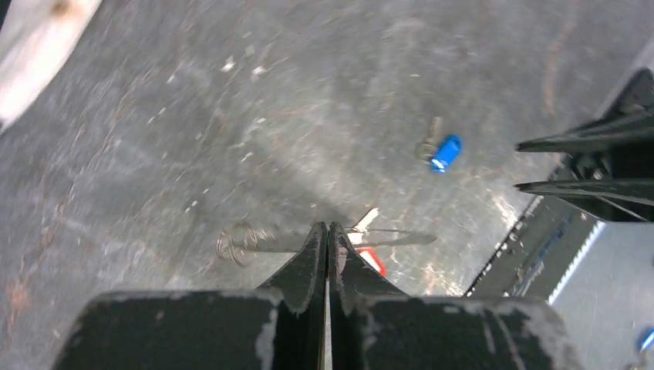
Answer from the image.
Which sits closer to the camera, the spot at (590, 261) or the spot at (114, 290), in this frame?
The spot at (114, 290) sits closer.
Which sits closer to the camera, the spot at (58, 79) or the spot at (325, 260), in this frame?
The spot at (325, 260) sits closer.
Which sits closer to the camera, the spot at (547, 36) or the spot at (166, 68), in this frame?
The spot at (166, 68) sits closer.
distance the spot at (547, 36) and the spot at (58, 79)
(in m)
That's roughly 0.500 m.
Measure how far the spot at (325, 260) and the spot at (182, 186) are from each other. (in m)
Roughly 0.208 m in a straight line.
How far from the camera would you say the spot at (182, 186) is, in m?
0.271 m, roughly.
